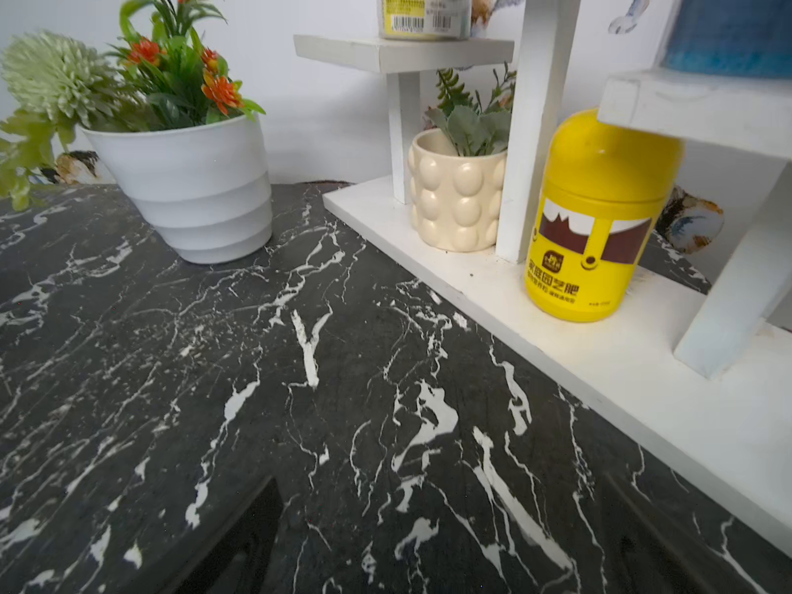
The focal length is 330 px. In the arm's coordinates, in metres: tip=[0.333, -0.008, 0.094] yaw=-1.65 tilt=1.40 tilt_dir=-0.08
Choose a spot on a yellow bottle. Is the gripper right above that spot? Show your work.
Yellow bottle: pixel (592, 216)
Spot straight below the gripper: (436, 591)
Offset right in the picture ≈ 0.087 m
Offset up in the picture ≈ 0.134 m
Picture right, in the arm's axes = (cos(yaw), sin(yaw)) = (cos(-1.65), sin(-1.65)) = (-0.079, -0.997)
Picture up, in the arm's axes = (-sin(yaw), cos(yaw)) = (0.997, -0.079)
Move = offset right × picture right + offset up × picture up = 0.087 × (-0.079, -0.997) + 0.134 × (0.997, -0.079) = (0.127, -0.097) m
New position = tip + move = (0.333, -0.008) + (0.127, -0.097) = (0.460, -0.105) m
Length of the move = √(0.127² + (-0.097)²) = 0.160 m
Lined up (within 0.02 m)? 0.160 ≥ 0.02, so no
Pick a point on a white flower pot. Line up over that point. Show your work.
White flower pot: pixel (202, 195)
Spot straight below the gripper: (436, 591)
Offset right in the picture ≈ -0.199 m
Offset up in the picture ≈ 0.223 m
Picture right, in the arm's axes = (cos(yaw), sin(yaw)) = (cos(-1.65), sin(-1.65)) = (-0.079, -0.997)
Picture up, in the arm's axes = (-sin(yaw), cos(yaw)) = (0.997, -0.079)
Move = offset right × picture right + offset up × picture up = -0.199 × (-0.079, -0.997) + 0.223 × (0.997, -0.079) = (0.238, 0.181) m
New position = tip + move = (0.333, -0.008) + (0.238, 0.181) = (0.571, 0.173) m
Length of the move = √(0.238² + 0.181²) = 0.299 m
Lined up already (within 0.02 m)? 0.299 ≥ 0.02, so no
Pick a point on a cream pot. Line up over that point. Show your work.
Cream pot: pixel (454, 201)
Spot straight below the gripper: (436, 591)
Offset right in the picture ≈ 0.011 m
Offset up in the picture ≈ 0.230 m
Picture right, in the arm's axes = (cos(yaw), sin(yaw)) = (cos(-1.65), sin(-1.65)) = (-0.079, -0.997)
Picture up, in the arm's axes = (-sin(yaw), cos(yaw)) = (0.997, -0.079)
Move = offset right × picture right + offset up × picture up = 0.011 × (-0.079, -0.997) + 0.230 × (0.997, -0.079) = (0.228, -0.029) m
New position = tip + move = (0.333, -0.008) + (0.228, -0.029) = (0.561, -0.037) m
Length of the move = √(0.228² + (-0.029)²) = 0.230 m
Lined up already (within 0.02 m)? 0.230 ≥ 0.02, so no
